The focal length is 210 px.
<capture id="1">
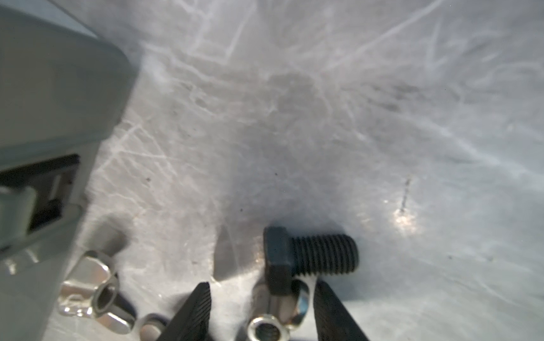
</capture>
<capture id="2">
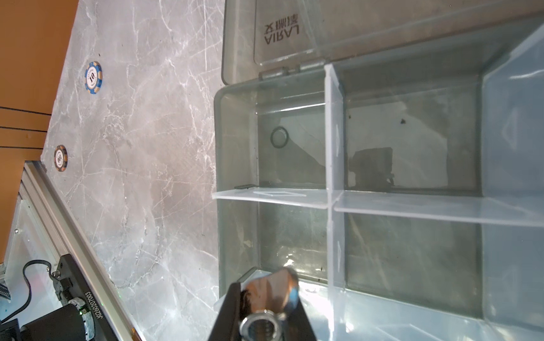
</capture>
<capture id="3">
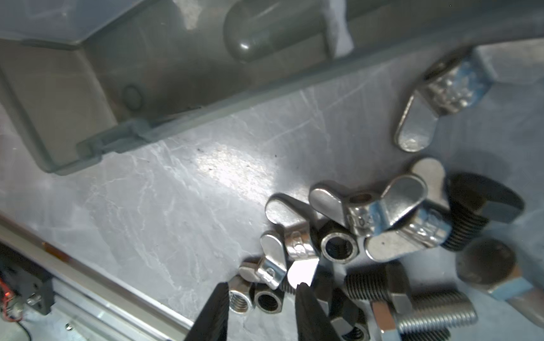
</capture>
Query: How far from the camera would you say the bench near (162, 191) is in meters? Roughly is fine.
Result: 0.16m
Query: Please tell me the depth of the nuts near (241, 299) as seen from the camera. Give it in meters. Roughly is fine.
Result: 0.16m
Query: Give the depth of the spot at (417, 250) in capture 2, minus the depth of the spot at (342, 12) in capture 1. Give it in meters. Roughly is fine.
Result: 0.07m
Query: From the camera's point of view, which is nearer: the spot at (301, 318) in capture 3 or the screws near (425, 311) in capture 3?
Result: The spot at (301, 318) in capture 3
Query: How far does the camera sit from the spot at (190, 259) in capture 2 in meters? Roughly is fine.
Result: 0.22m
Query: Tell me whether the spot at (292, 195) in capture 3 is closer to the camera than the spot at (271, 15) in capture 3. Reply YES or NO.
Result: NO
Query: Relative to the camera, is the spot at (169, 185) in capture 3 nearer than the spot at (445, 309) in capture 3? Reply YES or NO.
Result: NO
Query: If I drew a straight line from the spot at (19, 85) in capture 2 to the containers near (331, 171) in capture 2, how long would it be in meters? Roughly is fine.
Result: 0.51m
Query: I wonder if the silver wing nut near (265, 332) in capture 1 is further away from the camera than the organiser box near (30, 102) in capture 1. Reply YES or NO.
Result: YES
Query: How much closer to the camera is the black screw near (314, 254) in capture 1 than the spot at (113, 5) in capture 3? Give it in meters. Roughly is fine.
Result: 0.03m
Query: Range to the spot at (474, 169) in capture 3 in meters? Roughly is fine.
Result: 0.11m
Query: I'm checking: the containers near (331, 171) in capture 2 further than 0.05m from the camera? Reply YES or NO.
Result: YES
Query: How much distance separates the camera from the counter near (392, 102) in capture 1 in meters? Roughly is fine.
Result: 0.07m
